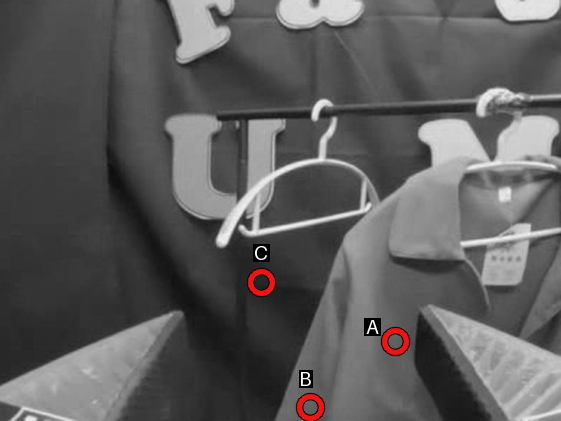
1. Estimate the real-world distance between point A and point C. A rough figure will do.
~65 centimeters
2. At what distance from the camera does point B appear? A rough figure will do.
~46 centimeters
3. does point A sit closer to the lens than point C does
Yes
